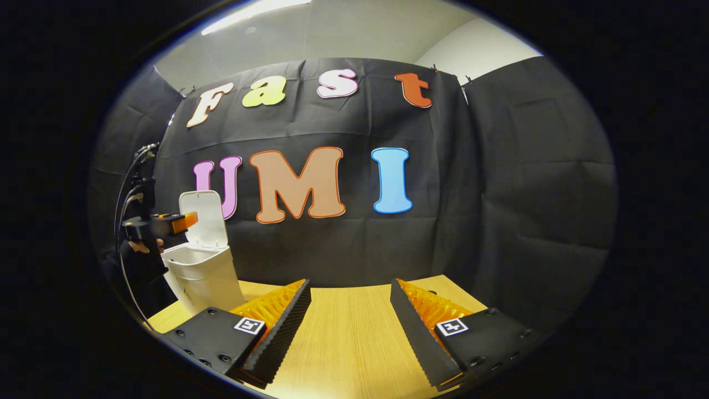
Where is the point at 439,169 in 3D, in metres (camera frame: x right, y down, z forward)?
(0.384, -0.230, 0.695)

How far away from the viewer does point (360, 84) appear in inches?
25.09

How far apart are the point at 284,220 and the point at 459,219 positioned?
74.7 cm

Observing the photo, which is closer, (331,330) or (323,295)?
(331,330)

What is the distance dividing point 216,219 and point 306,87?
0.76 meters

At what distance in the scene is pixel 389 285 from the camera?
719 mm

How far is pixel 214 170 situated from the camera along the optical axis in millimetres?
622

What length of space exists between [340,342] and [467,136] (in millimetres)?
1085

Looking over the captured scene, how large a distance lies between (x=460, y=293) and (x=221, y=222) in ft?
2.76

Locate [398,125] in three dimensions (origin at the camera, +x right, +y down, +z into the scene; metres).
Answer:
(0.206, -0.442, 0.671)

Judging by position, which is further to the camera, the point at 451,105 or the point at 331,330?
the point at 451,105

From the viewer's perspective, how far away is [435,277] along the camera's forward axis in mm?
725

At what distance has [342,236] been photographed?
697 millimetres

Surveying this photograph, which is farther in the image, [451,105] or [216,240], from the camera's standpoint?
[451,105]

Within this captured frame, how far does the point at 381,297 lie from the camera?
2.034 ft

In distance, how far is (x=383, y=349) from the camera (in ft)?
1.08

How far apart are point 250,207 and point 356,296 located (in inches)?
22.70

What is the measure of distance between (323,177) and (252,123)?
1.487ft

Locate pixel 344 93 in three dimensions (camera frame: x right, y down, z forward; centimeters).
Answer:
(-2.3, -61.9, 64.0)

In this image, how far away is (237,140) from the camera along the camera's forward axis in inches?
24.68

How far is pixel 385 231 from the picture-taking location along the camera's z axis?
70.7cm
